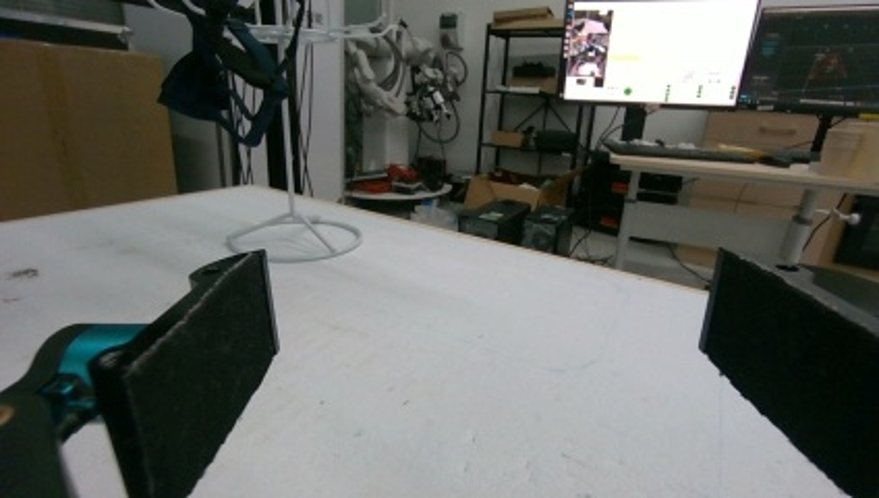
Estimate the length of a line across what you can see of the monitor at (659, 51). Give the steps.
Real span ~ 59.0 cm
Endpoints: (562, 47), (744, 55)
Span in the image = sqrt((744 - 562)**2 + (55 - 47)**2) = 182 px
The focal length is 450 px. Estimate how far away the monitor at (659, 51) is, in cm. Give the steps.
Distance from the camera = focal length * real span / span in the image = 450 * 59.0 / 182 = 145.9 cm
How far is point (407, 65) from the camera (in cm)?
302.2
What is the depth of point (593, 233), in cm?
279.6
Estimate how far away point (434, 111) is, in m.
3.004
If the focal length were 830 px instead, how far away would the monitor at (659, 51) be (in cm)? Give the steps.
Distance from the camera = focal length * real span / span in the image = 830 * 59.0 / 182 = 269.1 cm
